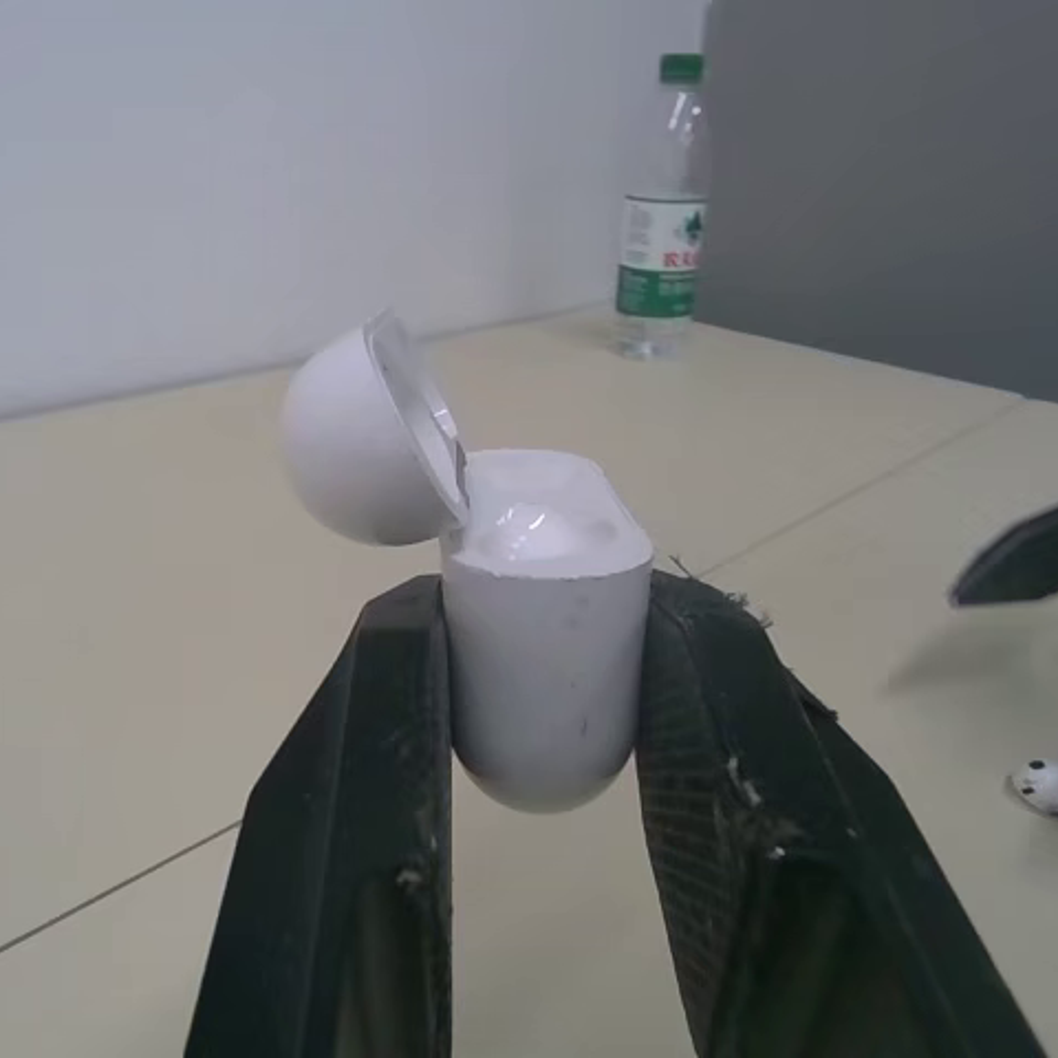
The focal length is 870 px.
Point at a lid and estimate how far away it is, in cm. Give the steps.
Position in the image: (373, 452)
Edge pixels: (323, 351), (417, 540)
Size in the image = sqrt((417 - 323)^2 + (540 - 351)^2) = 211 px
Actual size: about 2.0 cm
Distance from the camera = focal length * actual size / size in the image = 870 * 2.0 / 211 = 8.2 cm
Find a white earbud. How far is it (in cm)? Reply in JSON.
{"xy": [1041, 783], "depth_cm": 25.8}
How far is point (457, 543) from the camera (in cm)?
8.2
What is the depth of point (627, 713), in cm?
8.4
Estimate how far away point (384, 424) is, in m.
0.076
